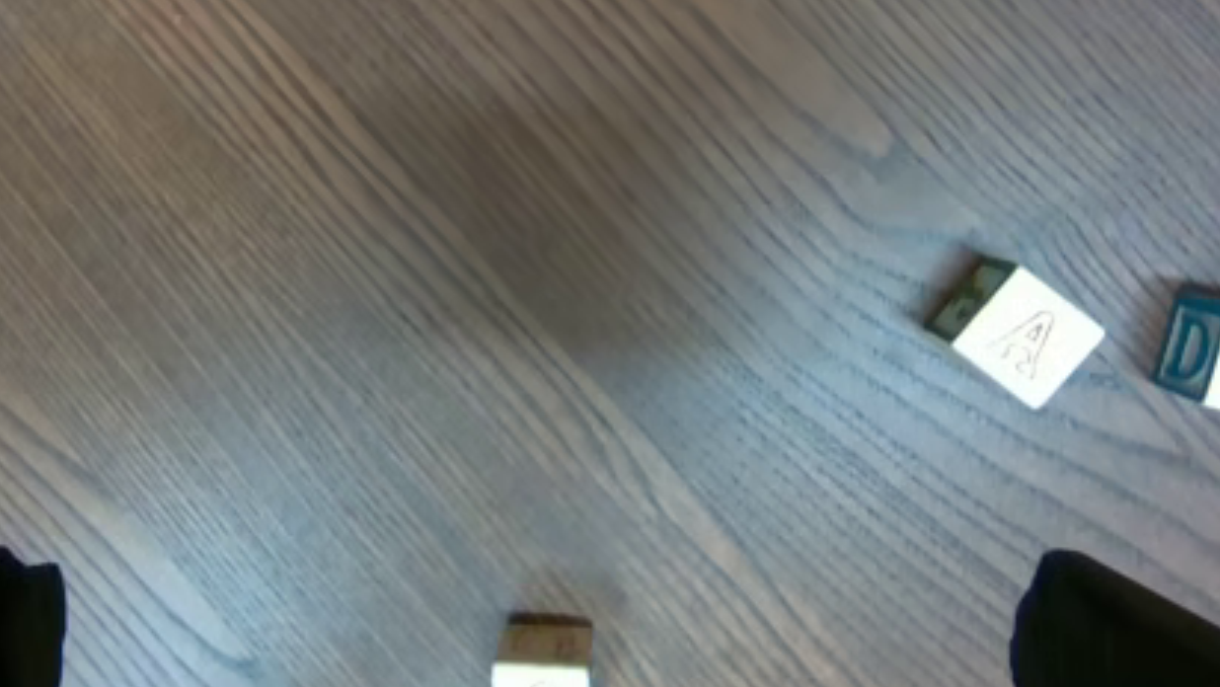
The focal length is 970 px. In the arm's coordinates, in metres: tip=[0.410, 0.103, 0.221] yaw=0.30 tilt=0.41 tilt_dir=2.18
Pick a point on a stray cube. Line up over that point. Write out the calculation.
Stray cube: at (540, 673)
Where the gripper would land: (585, 325)
Gap right in the image ≈ -0.011 m
Gap up in the image ≈ -0.107 m
Image right, in the arm's axes = (cos(yaw), sin(yaw)) = (cos(0.30), sin(0.30)) = (0.955, 0.296)
Image up, in the arm's axes = (-sin(yaw), cos(yaw)) = (-0.296, 0.955)
Move = gap right × image right + gap up × image up = -0.011 × (0.955, 0.296) + (-0.107) × (-0.296, 0.955) = (0.021, -0.105) m
New position = tip + move = (0.410, 0.103) + (0.021, -0.105) = (0.431, -0.002) m
Length of the move = √(0.021² + (-0.105)²) = 0.107 m
Lined up to begin with (within 0.02 m)? 0.107 ≥ 0.02, so no
